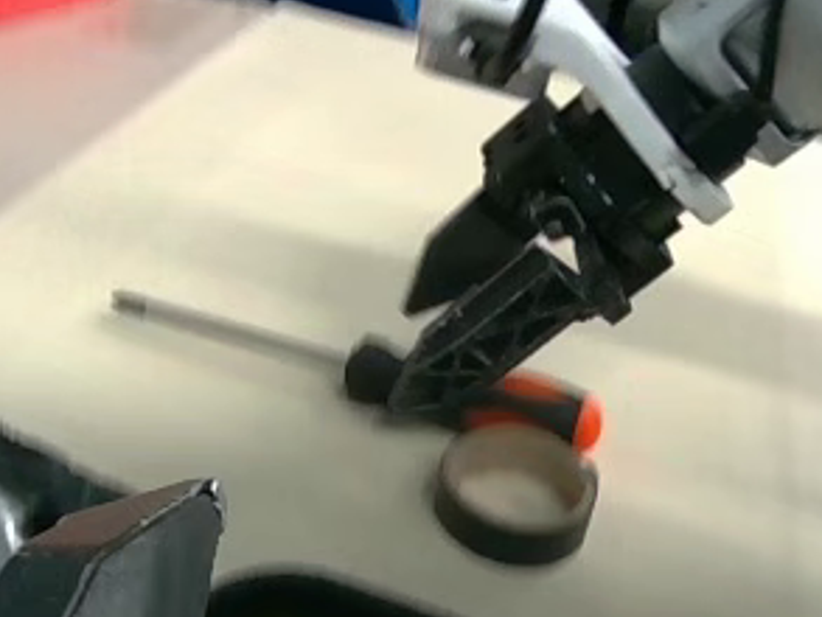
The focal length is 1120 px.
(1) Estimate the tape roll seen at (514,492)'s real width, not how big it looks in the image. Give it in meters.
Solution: Approximately 0.051 meters
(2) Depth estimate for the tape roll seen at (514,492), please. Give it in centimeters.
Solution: Approximately 36.2 centimeters
